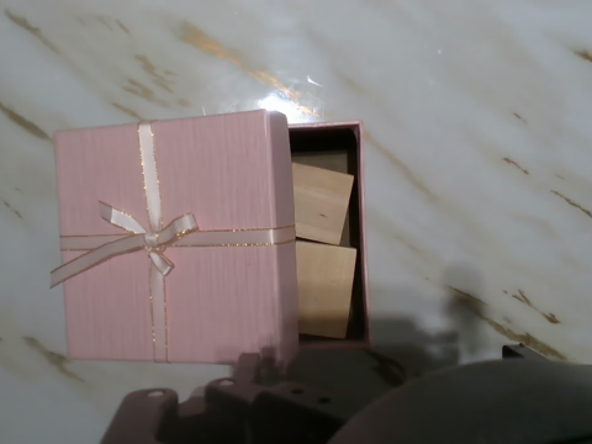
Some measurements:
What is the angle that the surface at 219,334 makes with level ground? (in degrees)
17
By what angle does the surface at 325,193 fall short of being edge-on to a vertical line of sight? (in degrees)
88
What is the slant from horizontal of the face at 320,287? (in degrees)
1
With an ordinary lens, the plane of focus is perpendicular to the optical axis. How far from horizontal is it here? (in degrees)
1
